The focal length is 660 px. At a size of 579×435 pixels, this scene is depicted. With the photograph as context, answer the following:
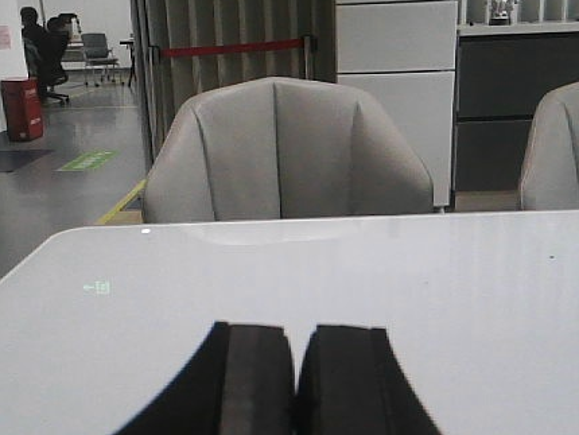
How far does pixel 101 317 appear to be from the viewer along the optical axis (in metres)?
0.65

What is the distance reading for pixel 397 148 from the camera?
114.9cm

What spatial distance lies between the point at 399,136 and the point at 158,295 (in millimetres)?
626

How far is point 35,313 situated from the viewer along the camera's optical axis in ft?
2.18

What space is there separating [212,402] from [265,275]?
64.3cm

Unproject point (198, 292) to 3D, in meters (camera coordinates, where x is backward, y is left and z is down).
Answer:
(-0.695, 0.096, 0.079)

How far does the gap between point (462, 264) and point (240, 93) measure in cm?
62.6

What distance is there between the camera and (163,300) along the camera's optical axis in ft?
2.23

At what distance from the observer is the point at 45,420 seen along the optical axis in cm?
47.9

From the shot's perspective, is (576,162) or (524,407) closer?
(524,407)

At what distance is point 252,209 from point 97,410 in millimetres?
744

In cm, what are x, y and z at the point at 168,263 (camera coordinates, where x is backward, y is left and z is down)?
(-78.5, 14.3, 5.4)

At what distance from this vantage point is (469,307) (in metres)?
0.63

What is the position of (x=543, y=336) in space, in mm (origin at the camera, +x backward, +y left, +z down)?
(-568, -219, 102)

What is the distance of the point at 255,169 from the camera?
3.986ft

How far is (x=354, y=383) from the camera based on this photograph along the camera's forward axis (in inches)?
3.78

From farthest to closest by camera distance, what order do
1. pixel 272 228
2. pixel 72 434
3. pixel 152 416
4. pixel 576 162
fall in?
pixel 576 162
pixel 272 228
pixel 72 434
pixel 152 416

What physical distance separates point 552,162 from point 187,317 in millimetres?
685

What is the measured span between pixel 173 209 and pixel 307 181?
0.847 ft

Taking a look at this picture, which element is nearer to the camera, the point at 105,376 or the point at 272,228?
the point at 105,376

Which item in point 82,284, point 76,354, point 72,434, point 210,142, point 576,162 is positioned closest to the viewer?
point 72,434

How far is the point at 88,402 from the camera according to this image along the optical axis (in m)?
0.50

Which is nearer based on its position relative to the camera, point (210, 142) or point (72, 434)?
point (72, 434)
